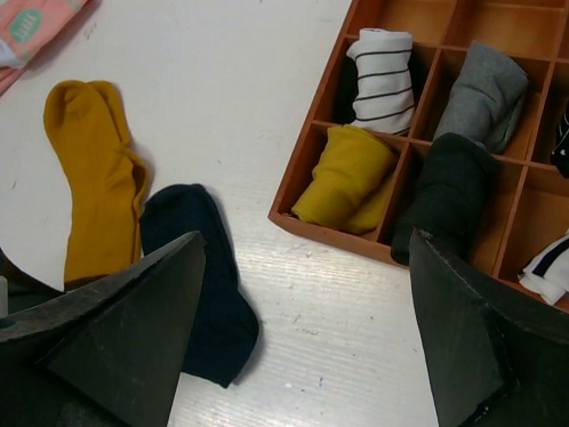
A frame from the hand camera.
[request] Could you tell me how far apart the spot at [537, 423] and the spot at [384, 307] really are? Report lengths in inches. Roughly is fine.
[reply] 12 inches
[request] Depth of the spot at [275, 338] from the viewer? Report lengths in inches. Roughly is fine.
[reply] 15 inches
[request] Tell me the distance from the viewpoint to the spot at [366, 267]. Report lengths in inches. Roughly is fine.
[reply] 14 inches
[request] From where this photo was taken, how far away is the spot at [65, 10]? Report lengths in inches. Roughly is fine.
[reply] 23 inches
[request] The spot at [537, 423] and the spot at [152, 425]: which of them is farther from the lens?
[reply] the spot at [152, 425]
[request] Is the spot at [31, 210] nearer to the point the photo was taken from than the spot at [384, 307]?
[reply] no
